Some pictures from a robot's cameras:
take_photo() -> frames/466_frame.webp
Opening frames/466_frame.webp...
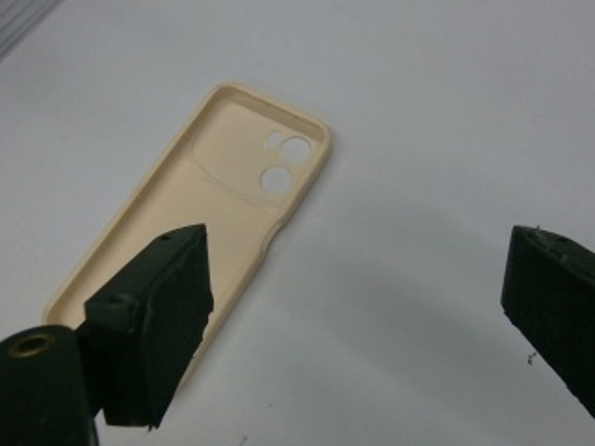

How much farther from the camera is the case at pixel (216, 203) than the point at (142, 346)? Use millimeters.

158

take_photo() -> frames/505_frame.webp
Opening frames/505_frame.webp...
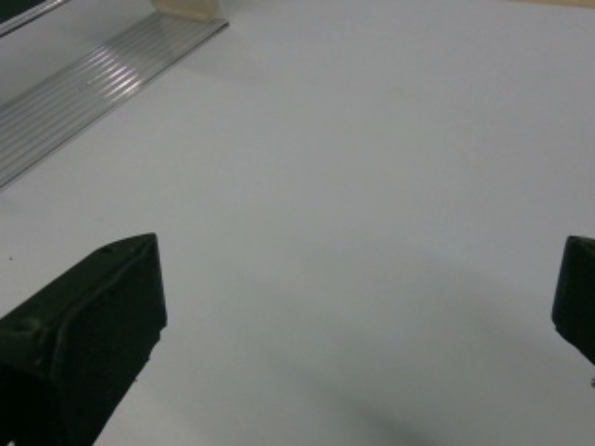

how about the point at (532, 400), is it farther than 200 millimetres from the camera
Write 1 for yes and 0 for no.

0

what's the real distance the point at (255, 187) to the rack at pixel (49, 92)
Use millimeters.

222

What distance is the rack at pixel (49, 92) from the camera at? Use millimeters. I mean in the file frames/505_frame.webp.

331

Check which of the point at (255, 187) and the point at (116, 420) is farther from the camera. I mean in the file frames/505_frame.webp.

point at (255, 187)

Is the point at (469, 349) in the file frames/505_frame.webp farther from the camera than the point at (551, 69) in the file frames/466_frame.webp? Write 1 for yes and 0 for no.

0

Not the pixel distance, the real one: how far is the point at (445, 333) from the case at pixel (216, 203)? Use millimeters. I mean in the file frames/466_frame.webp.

135

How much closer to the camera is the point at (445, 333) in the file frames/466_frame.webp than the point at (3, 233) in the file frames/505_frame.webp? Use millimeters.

51

